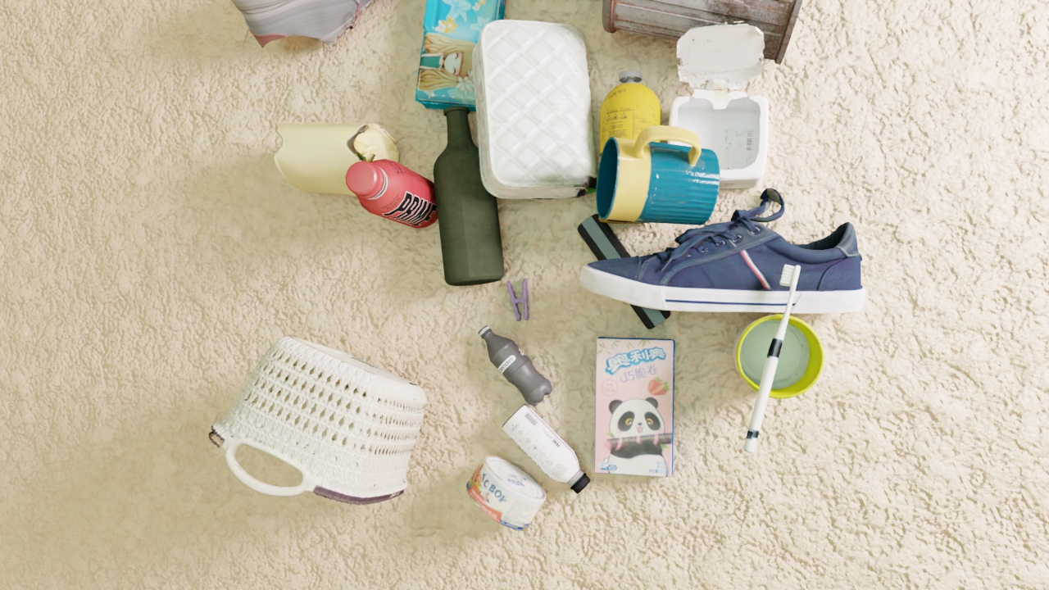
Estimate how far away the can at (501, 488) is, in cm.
85.2
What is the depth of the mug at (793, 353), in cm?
78.2
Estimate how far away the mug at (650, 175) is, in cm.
74.9
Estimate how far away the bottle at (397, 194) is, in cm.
84.4
